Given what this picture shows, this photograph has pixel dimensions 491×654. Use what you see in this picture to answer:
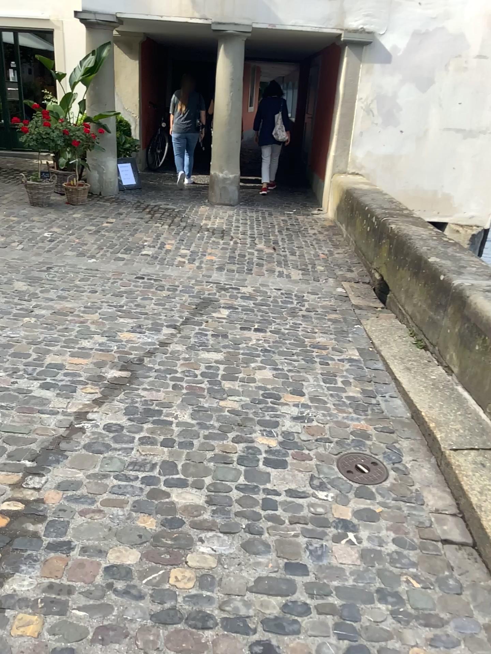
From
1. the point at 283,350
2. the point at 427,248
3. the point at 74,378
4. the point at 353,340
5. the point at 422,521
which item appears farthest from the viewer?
the point at 427,248

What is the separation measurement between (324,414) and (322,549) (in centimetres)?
96

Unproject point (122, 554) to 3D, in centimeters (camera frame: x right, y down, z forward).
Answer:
(-41, 80, 185)

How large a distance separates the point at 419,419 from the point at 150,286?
2392 millimetres

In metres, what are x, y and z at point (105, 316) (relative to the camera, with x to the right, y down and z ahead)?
(-0.96, -0.02, 3.72)

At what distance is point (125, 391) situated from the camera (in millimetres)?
2836

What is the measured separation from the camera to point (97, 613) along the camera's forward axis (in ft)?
5.33

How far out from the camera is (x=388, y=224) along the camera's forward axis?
16.0 feet

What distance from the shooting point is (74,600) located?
65.3 inches

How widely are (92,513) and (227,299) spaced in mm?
2491

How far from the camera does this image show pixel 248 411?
278cm

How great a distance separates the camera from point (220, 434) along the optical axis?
2562 millimetres

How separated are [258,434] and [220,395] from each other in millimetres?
385

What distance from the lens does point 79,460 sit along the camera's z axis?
2281 mm

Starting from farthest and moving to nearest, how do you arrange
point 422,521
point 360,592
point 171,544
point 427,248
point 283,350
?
1. point 427,248
2. point 283,350
3. point 422,521
4. point 171,544
5. point 360,592

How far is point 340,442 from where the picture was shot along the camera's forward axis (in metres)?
2.62

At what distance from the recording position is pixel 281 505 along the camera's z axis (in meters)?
2.15

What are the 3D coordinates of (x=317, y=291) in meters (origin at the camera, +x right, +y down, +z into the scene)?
(0.63, -0.25, 4.69)

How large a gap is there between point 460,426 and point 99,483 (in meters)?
1.73

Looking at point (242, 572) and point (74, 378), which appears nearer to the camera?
point (242, 572)

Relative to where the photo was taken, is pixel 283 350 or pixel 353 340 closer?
pixel 283 350

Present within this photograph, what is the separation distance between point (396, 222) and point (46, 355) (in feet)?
10.7

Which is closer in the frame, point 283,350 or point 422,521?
point 422,521
